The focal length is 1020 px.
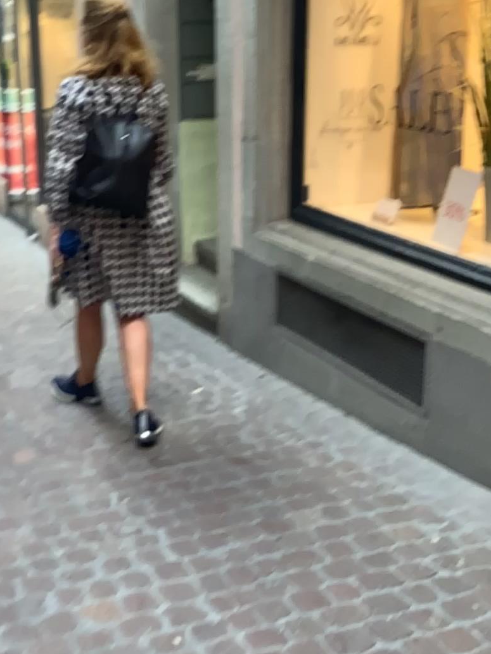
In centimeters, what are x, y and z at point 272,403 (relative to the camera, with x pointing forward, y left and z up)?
(416, -11, -31)

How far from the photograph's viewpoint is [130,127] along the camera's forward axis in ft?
11.5

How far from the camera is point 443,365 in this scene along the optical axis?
3355 mm

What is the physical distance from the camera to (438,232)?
4.00 meters

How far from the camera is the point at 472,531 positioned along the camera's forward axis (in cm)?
297

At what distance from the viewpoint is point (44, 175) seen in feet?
11.7

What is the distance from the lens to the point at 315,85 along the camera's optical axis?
15.0 ft

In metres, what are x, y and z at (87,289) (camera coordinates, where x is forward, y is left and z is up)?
(3.74, 0.59, 0.14)

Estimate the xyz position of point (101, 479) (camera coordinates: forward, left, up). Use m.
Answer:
(3.46, 0.49, -0.52)

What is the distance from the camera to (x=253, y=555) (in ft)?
9.47

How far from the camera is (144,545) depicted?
2.96 meters

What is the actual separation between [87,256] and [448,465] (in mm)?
1463

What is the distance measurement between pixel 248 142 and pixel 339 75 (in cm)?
54

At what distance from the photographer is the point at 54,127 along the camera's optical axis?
3.56 metres
